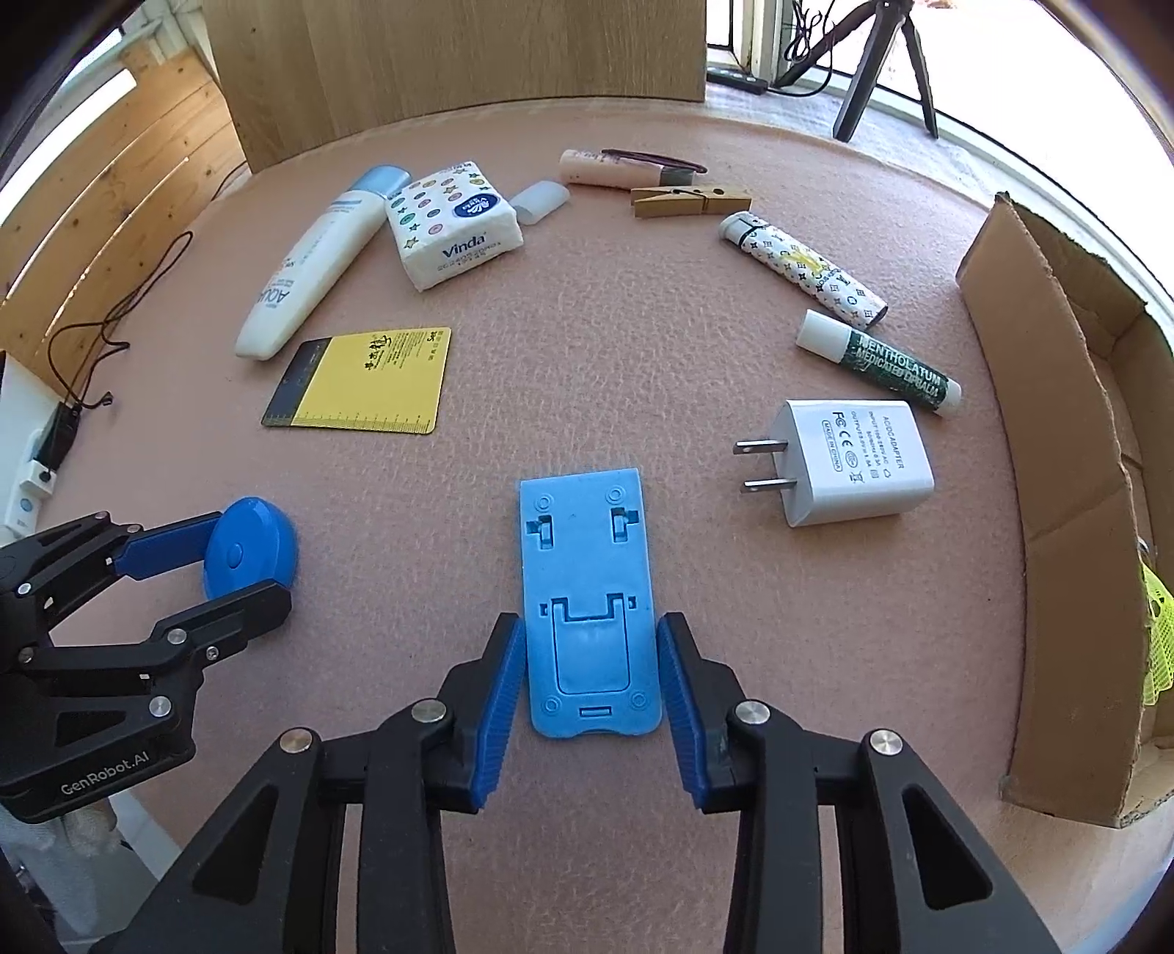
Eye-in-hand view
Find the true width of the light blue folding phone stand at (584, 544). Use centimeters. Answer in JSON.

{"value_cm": 3.7}

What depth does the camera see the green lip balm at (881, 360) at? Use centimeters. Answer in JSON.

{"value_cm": 13.4}

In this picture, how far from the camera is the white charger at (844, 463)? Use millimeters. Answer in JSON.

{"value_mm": 114}

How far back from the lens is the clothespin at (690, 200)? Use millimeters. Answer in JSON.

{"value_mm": 177}

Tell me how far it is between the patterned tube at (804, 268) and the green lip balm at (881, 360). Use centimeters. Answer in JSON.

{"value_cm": 5.4}

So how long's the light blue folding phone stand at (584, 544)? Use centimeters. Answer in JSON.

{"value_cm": 7.5}

